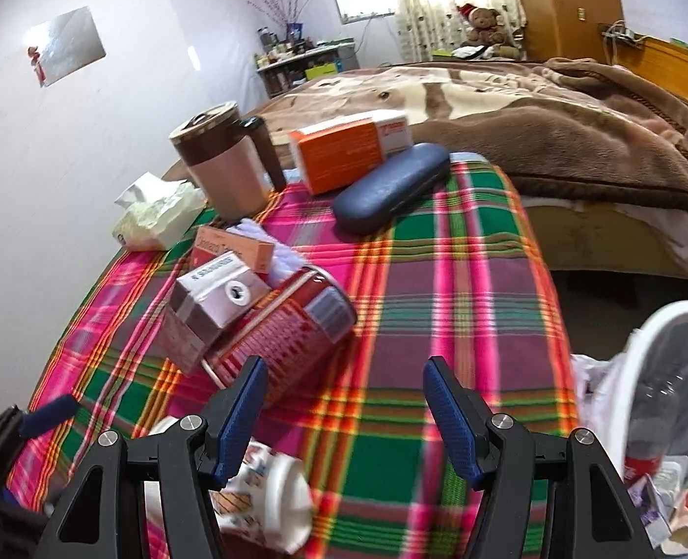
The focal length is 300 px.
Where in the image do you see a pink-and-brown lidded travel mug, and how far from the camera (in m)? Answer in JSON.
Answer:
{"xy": [224, 168], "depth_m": 0.296}

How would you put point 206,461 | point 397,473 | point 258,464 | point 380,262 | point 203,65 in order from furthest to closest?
point 203,65, point 380,262, point 397,473, point 258,464, point 206,461

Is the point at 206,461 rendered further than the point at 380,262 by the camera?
No

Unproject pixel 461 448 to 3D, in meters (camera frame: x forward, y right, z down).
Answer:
(0.072, 0.034, 0.048)

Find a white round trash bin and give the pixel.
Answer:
(678,325)

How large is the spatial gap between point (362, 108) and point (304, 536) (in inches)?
36.81

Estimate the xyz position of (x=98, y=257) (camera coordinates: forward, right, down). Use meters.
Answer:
(1.052, -1.125, -0.109)

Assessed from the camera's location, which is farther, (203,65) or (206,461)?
(203,65)

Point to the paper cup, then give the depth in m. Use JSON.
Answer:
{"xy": [270, 497], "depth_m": 0.096}

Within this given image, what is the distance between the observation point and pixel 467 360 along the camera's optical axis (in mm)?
158

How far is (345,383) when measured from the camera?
0.169 m

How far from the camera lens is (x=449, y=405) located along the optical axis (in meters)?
0.086

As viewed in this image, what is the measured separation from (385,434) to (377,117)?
301 millimetres

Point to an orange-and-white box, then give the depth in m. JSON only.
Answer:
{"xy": [344, 153], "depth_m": 0.300}

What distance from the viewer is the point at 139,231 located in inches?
13.10

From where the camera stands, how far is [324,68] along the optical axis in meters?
1.901

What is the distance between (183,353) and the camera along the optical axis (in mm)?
161

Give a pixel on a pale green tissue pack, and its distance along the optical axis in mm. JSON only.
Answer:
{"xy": [157, 217], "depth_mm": 331}

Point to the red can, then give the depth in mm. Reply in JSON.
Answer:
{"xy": [290, 335], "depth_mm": 152}

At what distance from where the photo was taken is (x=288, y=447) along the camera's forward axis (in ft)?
0.491

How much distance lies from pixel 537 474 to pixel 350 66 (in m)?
2.601

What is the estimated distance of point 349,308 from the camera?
0.169 meters

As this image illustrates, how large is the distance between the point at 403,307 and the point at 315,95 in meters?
1.233
